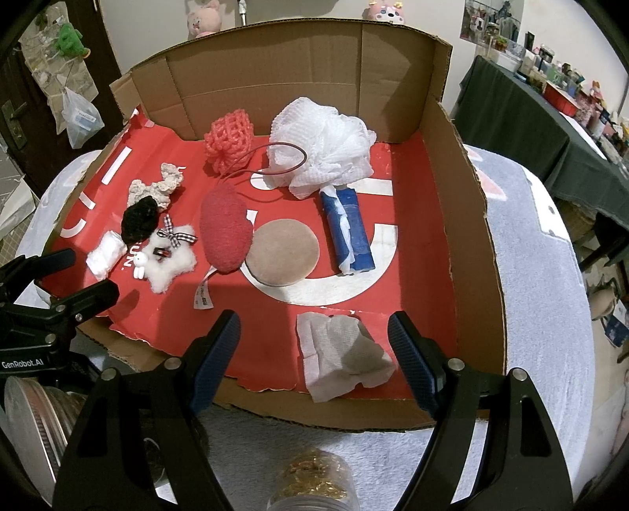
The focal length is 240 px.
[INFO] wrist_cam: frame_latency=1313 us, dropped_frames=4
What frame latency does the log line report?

The log line reports a frame latency of 1313 us.

how far is the spot at 110,309 from the point at 225,232 in real life
Answer in m. Round it.

0.13

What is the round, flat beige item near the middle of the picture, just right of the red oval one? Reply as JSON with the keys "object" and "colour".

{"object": "round flat disc or pad", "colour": "beige"}

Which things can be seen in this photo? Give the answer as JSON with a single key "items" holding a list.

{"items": ["cardboard box", "red sheet with white markings", "white mesh pouf", "red mesh pouf", "red oval item", "beige disc", "blue and white packet", "white cloth", "scrunchies", "black gripper jaws", "clear container with gold-coloured contents"]}

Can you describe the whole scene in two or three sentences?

A shallow cardboard box lined with a red sheet sits on a pale blue cloth, holding mesh poufs, scrunchies, a beige disc, a blue packet and a white cloth. Black gripper jaws reach in from the bottom of the view. In the background, a table with a dark green cover is crowded with small items.

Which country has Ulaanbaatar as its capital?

Mongolia

